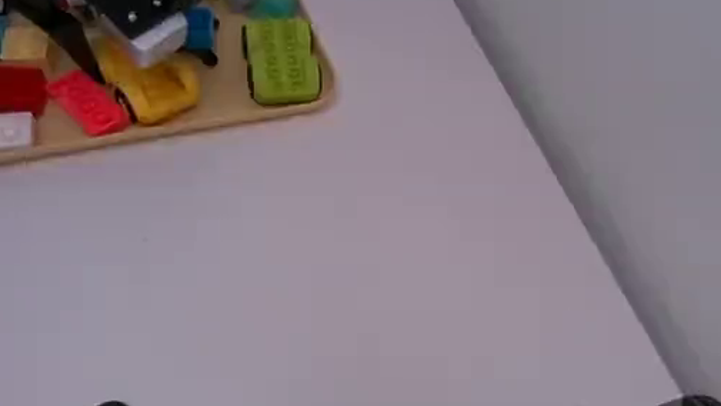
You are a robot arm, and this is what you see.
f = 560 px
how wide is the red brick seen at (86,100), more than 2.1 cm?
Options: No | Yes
Yes
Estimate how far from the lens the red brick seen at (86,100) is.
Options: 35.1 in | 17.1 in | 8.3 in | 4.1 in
17.1 in
